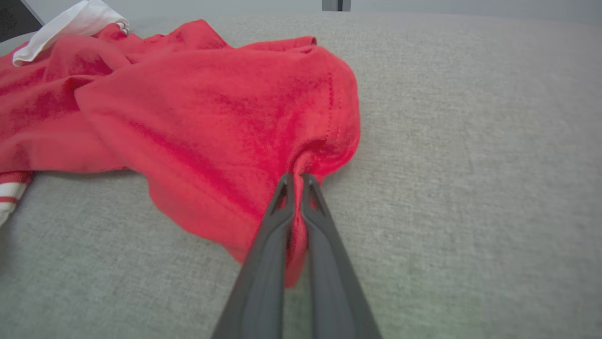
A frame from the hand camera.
Tell me how far into the scene point [238, 188] sits, measured from the camera. Round it. Spell it out. Answer: eleven centimetres
In the actual world, point [440, 310] is how far from point [536, 76]? Round it. Spell it out. Answer: eighteen centimetres
Along the viewing direction, how far away is point [536, 76]? Round it. Spell it out. Answer: sixteen centimetres
How much distance separates the camera from point [400, 307]? Round it. Spell it out. Answer: nine centimetres
depth of point [149, 249]
Round it. Spell it out. Answer: eleven centimetres
Let me know the depth of point [470, 60]. Round it. Spell it out. Answer: seventeen centimetres
